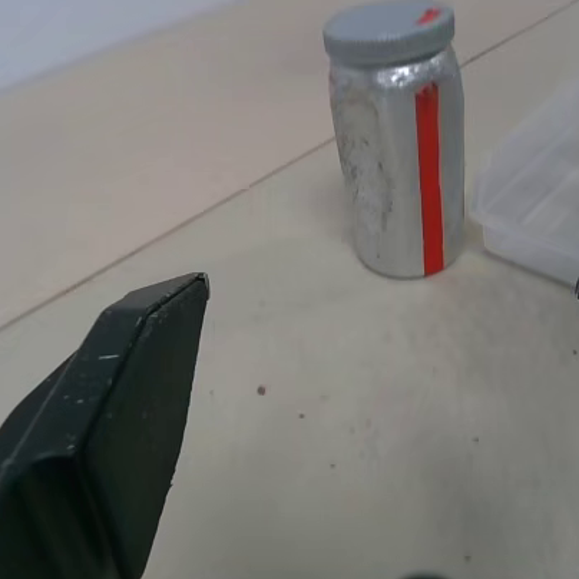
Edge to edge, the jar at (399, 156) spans 5.0 cm.
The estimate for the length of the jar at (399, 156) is 11.2 cm.
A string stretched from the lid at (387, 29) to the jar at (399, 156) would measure 4.5 cm.
